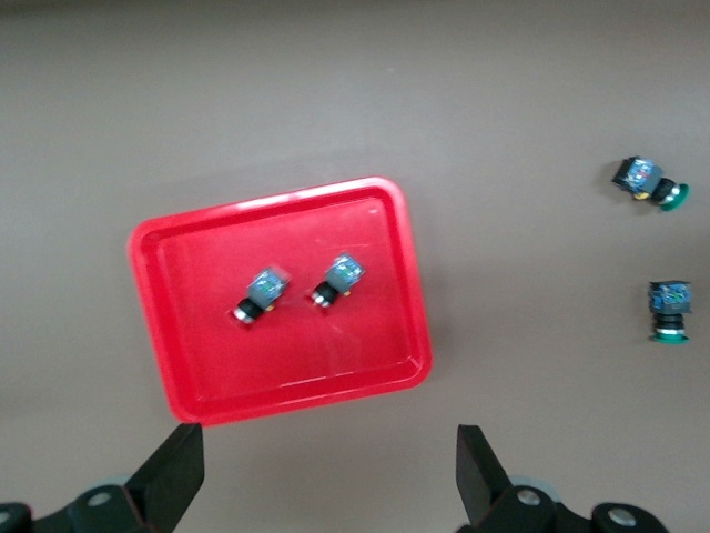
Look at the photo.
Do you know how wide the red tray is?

0.33 metres

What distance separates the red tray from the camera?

0.56 metres

